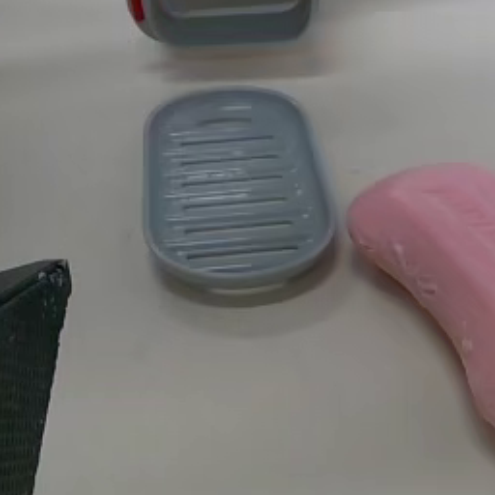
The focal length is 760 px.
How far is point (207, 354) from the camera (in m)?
0.185
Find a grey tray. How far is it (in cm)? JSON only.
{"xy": [236, 190], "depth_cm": 21.7}
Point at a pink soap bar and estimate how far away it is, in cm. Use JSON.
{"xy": [441, 227], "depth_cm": 18.1}
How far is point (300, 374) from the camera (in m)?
0.180
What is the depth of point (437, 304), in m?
0.175
